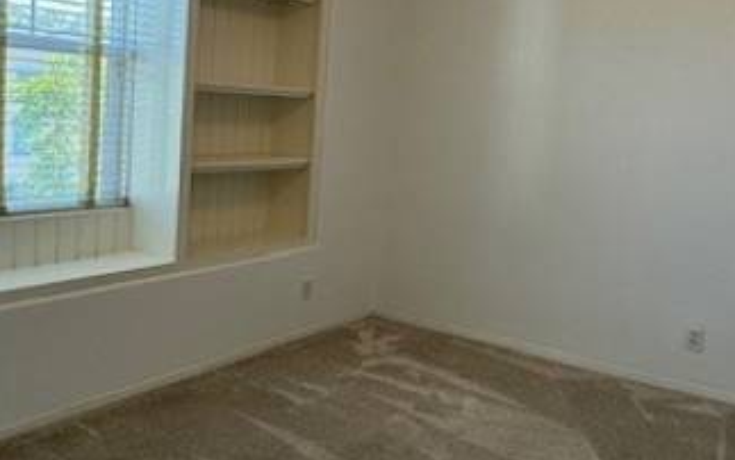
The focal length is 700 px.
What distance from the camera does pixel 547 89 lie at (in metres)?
3.56

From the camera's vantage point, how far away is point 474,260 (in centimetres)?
396

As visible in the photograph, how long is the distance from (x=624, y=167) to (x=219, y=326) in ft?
6.90

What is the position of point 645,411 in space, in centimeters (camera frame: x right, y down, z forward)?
(125, 79, 309)

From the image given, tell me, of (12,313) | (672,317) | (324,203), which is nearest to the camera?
(12,313)

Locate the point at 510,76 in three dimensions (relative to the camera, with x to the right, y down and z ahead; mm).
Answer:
(795, -843, 3676)

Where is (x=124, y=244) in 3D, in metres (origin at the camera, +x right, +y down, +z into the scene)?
(-1.08, 0.04, 3.39)

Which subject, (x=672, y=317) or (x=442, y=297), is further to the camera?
(x=442, y=297)

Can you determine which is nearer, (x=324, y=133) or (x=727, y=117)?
(x=727, y=117)

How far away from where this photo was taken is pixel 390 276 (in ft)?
14.2

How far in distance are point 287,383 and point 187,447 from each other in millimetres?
667

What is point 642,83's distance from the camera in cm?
324

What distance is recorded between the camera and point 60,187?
10.2 feet

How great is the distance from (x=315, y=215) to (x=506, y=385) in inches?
53.4

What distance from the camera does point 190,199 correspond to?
3.47 m

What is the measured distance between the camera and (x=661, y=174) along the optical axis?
10.7ft

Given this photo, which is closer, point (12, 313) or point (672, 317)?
point (12, 313)

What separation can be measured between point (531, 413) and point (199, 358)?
1.52m

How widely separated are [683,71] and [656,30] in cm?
24

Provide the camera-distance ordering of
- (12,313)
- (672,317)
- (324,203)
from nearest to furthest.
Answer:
(12,313), (672,317), (324,203)

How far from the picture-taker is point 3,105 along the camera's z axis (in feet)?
9.39

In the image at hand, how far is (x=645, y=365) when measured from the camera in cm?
341

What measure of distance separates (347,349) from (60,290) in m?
1.46
